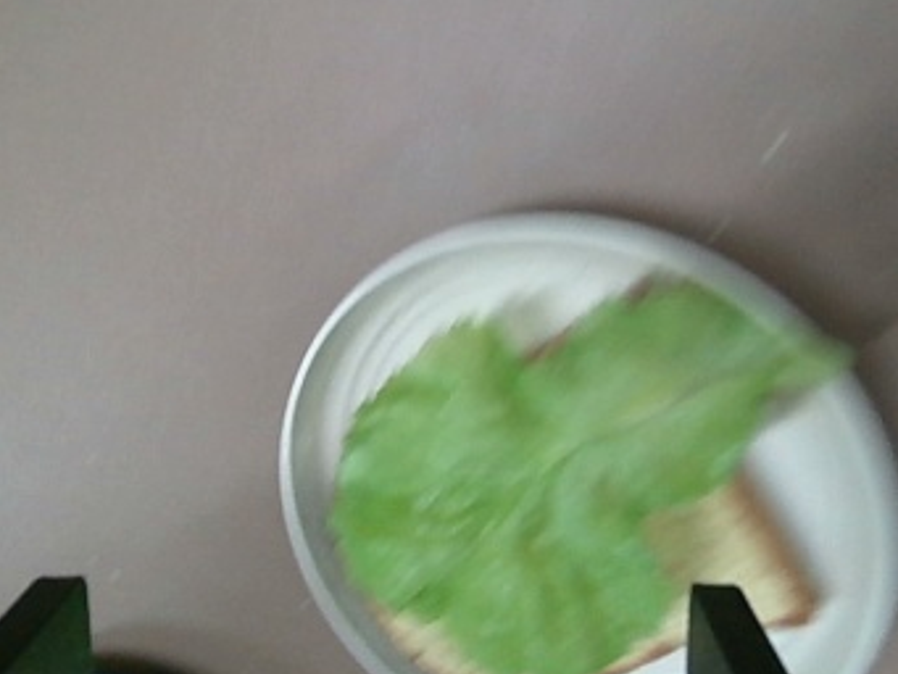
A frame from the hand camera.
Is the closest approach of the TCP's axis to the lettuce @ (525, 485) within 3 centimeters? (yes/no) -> No
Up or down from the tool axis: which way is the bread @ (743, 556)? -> Down
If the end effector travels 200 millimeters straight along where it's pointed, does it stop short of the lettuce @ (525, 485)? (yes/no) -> No
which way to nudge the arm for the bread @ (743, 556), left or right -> Right
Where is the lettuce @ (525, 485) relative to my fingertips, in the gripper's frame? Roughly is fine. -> Right: 0.03 meters, down: 0.04 meters, forward: 0.16 meters
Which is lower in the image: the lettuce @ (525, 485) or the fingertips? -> The fingertips
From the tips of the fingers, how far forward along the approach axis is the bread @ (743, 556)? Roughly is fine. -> ~0.14 meters
